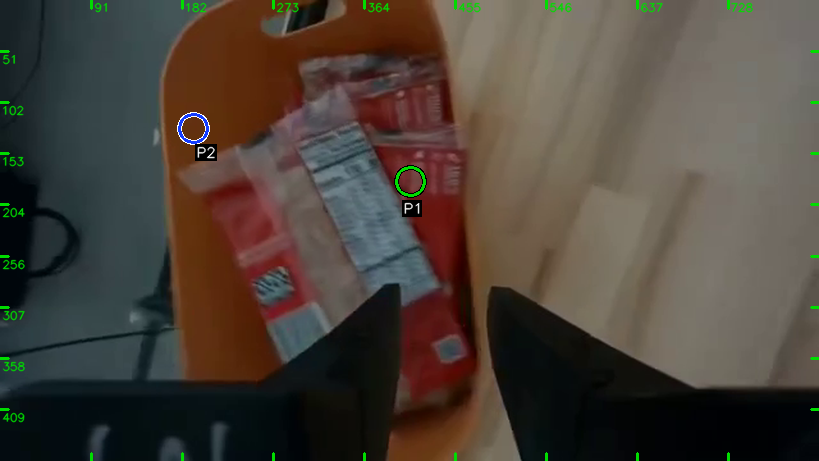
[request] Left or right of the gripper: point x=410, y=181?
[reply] Left
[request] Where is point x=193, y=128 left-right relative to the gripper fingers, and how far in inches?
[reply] Left by 5.9 in
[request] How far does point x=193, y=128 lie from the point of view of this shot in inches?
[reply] 10.4 in
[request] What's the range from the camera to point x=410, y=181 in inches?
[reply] 9.1 in
